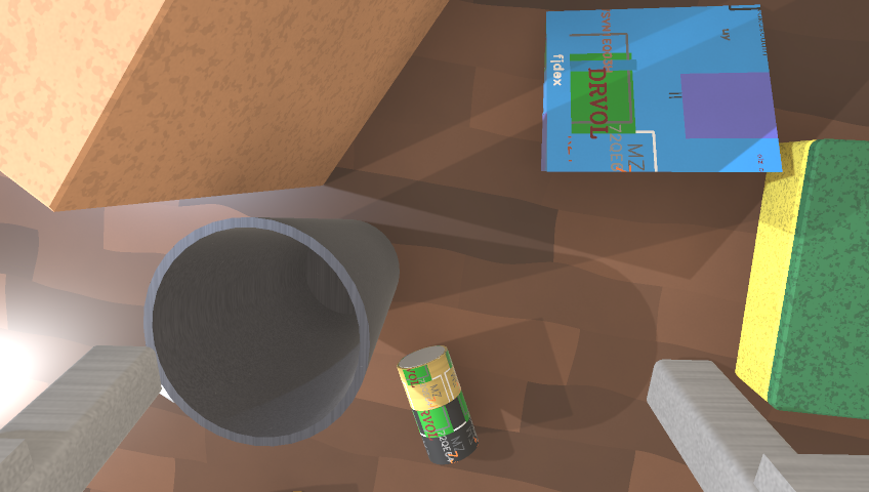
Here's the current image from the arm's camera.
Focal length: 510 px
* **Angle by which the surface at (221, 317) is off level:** 84 deg
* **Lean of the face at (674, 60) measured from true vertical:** 66 deg
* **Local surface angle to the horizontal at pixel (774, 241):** 90 deg
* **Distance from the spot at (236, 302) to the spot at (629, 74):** 189 millimeters
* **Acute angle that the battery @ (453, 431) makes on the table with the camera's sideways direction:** 71 deg
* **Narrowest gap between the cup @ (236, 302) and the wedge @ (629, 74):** 77 millimeters
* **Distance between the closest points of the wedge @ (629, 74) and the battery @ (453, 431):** 95 millimeters
